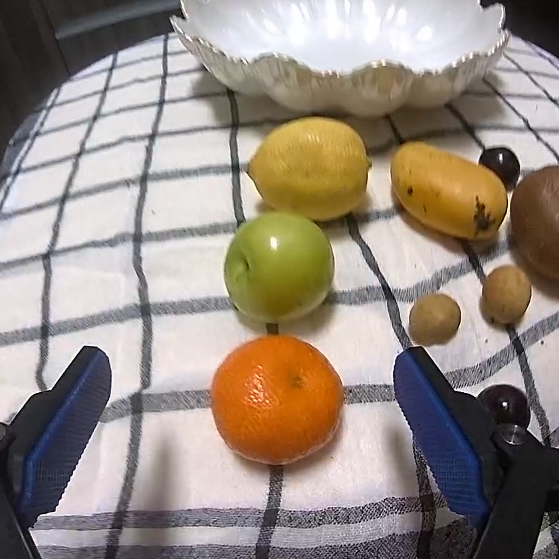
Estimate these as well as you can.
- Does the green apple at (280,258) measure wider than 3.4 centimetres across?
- Yes
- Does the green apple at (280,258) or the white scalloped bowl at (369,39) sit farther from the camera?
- Farther: the white scalloped bowl
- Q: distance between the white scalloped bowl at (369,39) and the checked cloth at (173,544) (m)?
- Roughly 0.430 metres in a straight line.
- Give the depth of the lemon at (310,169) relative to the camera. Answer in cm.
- Somewhere near 19.2 centimetres.
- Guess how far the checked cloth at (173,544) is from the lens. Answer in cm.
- Looks like 12.2 centimetres.
